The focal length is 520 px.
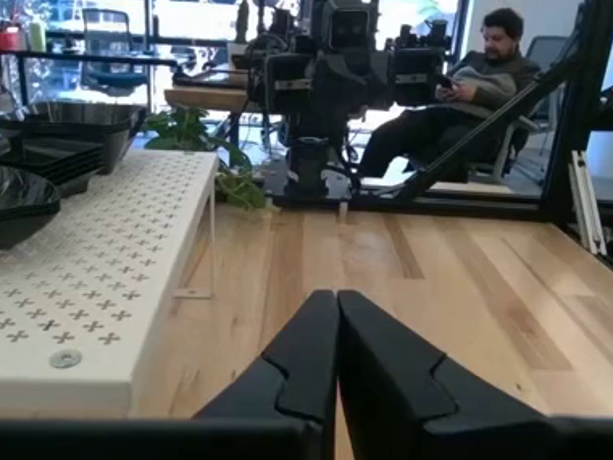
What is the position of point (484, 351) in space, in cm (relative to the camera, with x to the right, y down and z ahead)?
(14.9, 10.1, 44.1)

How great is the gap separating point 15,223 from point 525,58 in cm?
321.4

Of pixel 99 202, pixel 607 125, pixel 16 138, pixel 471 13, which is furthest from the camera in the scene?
pixel 471 13

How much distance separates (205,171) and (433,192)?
47.5 cm

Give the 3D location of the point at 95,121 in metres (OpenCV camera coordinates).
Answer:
(-0.167, -0.086, 0.408)

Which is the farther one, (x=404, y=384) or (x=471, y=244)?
(x=471, y=244)

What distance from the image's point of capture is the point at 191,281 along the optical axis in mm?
518

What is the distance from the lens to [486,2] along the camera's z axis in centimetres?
375.5

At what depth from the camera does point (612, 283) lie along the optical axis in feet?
1.922

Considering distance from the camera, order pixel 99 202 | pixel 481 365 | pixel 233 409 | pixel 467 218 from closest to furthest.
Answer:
1. pixel 233 409
2. pixel 99 202
3. pixel 481 365
4. pixel 467 218

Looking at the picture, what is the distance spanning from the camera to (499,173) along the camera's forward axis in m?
2.840

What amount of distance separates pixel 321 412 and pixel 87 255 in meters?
0.212

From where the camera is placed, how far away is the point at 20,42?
396.7cm

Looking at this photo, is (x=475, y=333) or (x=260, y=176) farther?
(x=260, y=176)

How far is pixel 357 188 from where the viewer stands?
2.559ft

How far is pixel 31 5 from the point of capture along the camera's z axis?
4042 millimetres

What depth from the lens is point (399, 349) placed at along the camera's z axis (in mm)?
78

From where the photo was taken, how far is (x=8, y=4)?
4.019 metres

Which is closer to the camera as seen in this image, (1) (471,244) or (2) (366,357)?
(2) (366,357)

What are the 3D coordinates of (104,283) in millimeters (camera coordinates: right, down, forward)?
(-86, 22, 218)

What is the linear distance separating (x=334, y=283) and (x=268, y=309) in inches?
3.41

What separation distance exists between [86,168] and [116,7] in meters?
4.396

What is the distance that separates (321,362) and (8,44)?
184.90 inches
